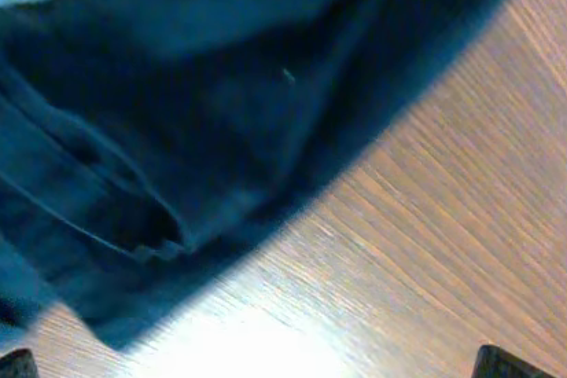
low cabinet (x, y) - can't see any low cabinet
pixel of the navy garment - (162, 129)
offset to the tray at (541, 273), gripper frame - not visible
